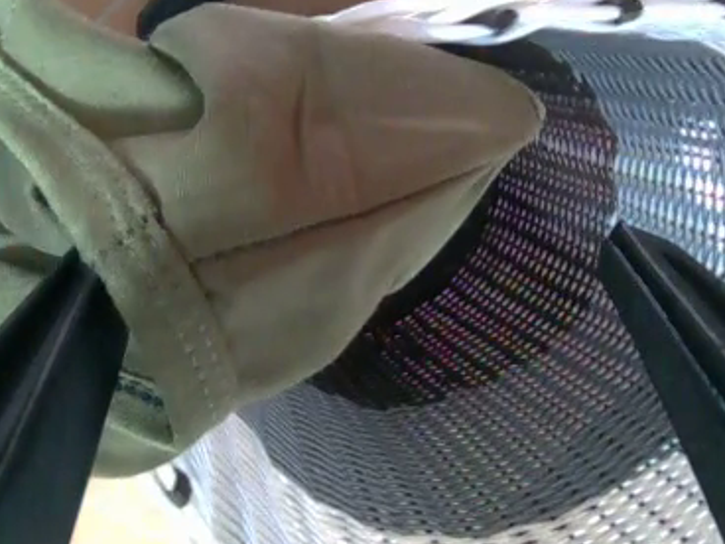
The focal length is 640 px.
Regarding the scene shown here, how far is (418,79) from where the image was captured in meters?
0.14

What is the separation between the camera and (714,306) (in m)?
0.14

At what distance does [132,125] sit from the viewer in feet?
0.39

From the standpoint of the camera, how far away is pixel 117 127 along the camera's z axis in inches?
4.62
